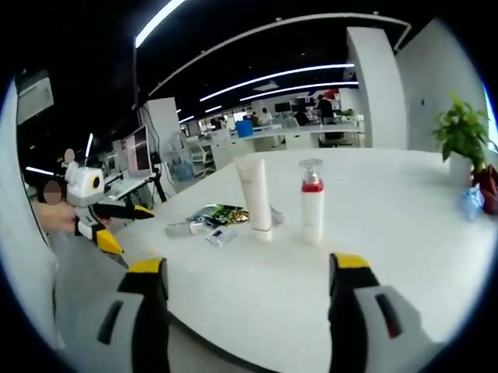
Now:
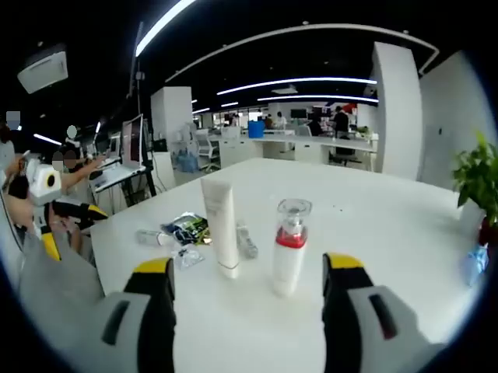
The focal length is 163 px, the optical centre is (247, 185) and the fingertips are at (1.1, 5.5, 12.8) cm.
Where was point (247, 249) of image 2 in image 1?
[274, 216]
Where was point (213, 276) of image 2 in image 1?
[248, 244]
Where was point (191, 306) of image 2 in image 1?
[234, 271]
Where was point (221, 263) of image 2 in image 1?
[256, 228]
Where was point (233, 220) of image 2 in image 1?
[265, 188]
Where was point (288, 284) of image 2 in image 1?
[316, 229]
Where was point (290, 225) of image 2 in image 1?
[310, 175]
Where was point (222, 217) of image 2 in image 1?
[255, 186]
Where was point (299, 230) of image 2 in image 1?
[317, 178]
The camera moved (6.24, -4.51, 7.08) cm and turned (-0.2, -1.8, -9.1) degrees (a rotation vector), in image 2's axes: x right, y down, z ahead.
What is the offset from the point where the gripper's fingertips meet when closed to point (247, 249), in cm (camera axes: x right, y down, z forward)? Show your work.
Same point in image 1: (274, 216)
Lens distortion: too large to triangulate
Depth ≈ 30.7 cm
Right of the camera ≈ 0.0 cm
Down from the camera ≈ 12.9 cm
Offset = (right, down, depth) − fingertips = (0.0, 12.9, 30.7) − (1.1, 5.5, 12.8) = (-1.1, 7.4, 17.9) cm
Would the fingertips close on that exact spot? no
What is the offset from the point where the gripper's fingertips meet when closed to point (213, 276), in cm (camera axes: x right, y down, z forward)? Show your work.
Same point in image 1: (248, 244)
Lens distortion: too large to triangulate
Depth ≈ 27.2 cm
Right of the camera ≈ -6.5 cm
Down from the camera ≈ 17.4 cm
Offset = (right, down, depth) − fingertips = (-6.5, 17.4, 27.2) − (1.1, 5.5, 12.8) = (-7.6, 11.9, 14.4) cm
Would the fingertips close on that exact spot? no
